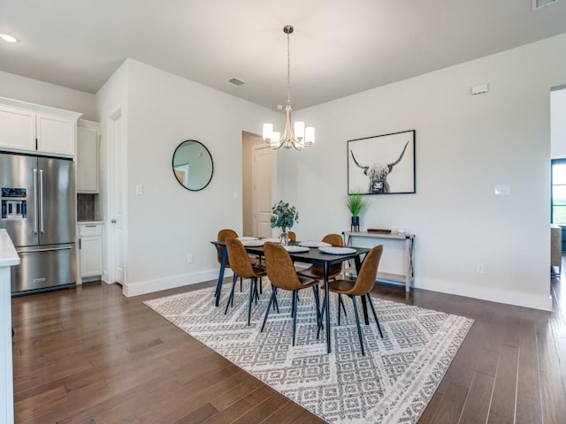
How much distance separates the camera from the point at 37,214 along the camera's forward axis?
145 inches

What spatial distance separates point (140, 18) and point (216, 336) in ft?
10.00

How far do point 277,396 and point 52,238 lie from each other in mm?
3746

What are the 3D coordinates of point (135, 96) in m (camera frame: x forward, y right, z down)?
(3.60, -1.85, -1.45)

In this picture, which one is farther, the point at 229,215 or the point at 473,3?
the point at 229,215

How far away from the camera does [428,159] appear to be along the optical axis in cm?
389

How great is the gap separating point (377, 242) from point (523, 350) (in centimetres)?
227

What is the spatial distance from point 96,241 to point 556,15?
6.06 metres

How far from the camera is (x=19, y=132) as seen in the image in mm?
3619

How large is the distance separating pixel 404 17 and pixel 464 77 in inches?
56.5

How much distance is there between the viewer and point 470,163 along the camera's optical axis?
3572 millimetres

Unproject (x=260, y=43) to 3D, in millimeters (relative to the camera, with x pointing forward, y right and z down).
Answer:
(3152, -248, -1850)

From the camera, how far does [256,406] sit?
1606 mm

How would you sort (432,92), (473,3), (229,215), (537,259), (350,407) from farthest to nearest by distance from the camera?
(229,215), (432,92), (537,259), (473,3), (350,407)

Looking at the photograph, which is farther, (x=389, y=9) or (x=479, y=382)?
(x=389, y=9)

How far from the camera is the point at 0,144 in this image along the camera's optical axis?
11.4 ft

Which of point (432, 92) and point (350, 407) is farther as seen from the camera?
point (432, 92)

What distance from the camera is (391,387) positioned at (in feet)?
5.78

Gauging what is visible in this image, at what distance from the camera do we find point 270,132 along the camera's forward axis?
3172 millimetres

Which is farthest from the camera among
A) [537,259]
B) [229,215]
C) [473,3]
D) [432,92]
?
[229,215]

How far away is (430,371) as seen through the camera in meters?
1.93

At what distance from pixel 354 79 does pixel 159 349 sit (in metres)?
3.98

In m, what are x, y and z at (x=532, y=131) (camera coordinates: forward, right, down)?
(3.19, 2.77, -0.90)
